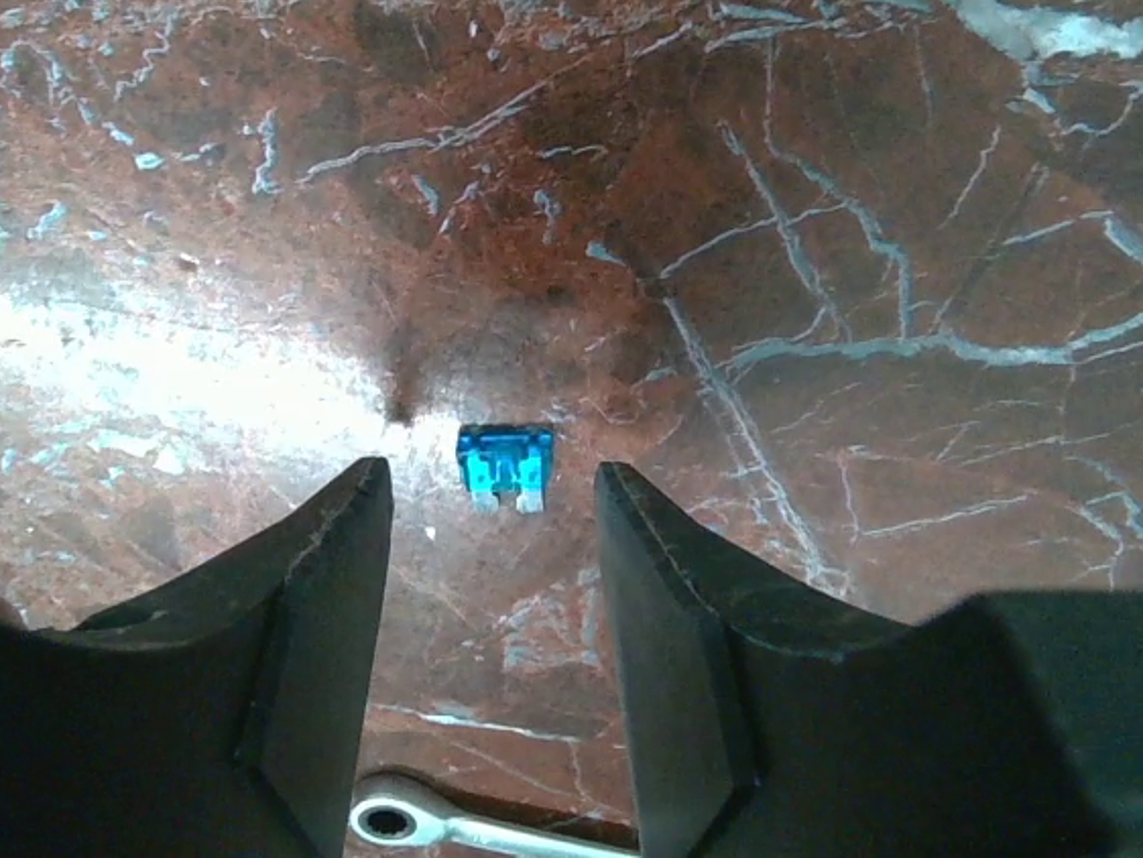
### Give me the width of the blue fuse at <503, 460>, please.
~0.7 in

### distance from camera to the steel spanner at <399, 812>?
~8.4 in

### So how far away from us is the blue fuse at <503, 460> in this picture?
~6.2 in

